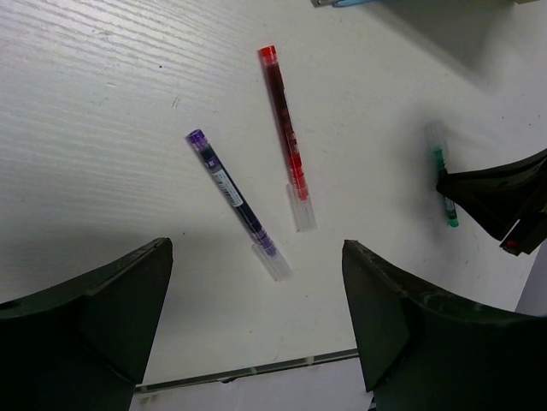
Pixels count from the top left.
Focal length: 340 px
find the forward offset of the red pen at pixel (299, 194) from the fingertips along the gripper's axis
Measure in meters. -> 0.093 meters.
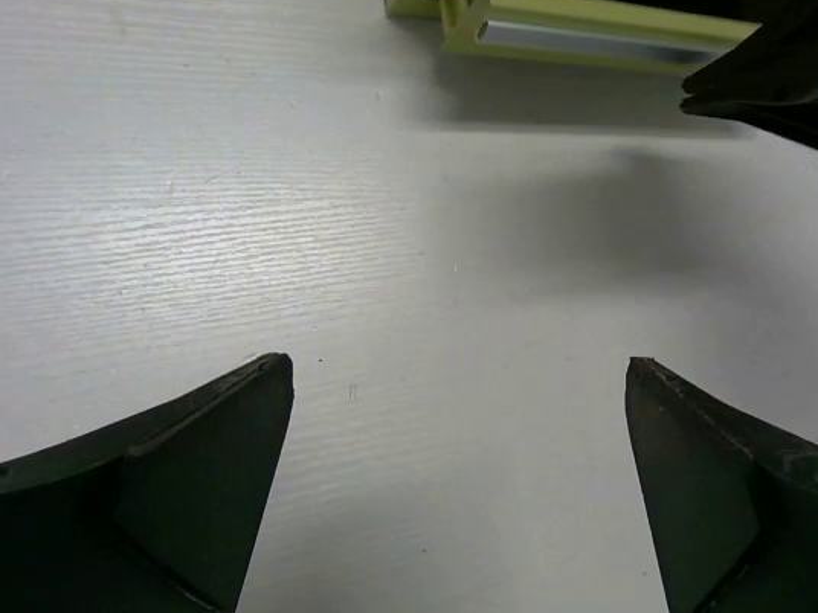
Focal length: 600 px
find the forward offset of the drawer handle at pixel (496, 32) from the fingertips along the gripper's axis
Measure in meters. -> 0.172 meters.
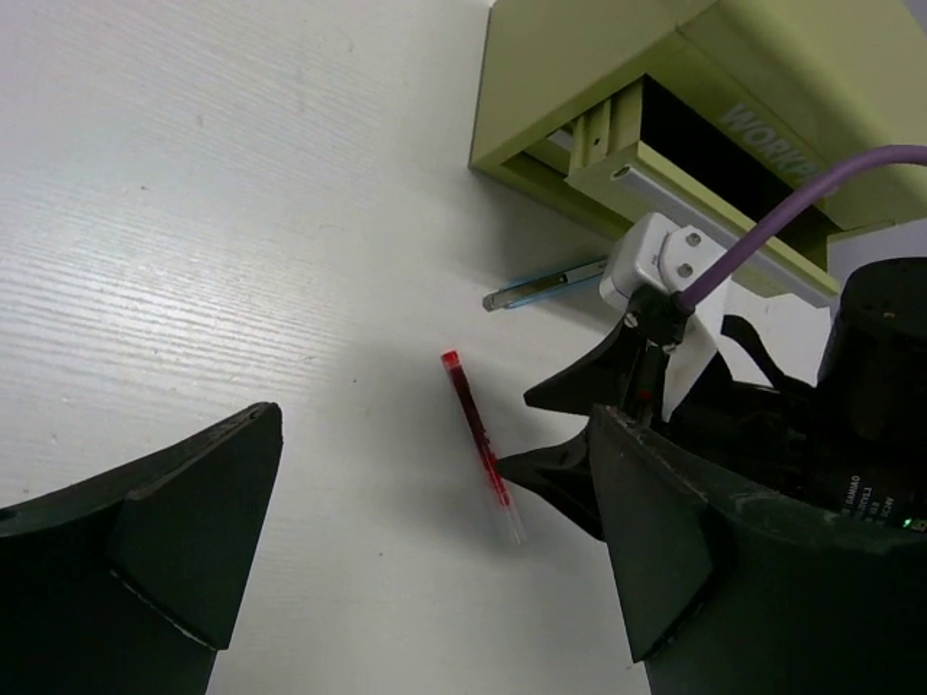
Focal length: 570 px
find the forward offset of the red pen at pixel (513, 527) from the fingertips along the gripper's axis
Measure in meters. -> 0.075 meters.
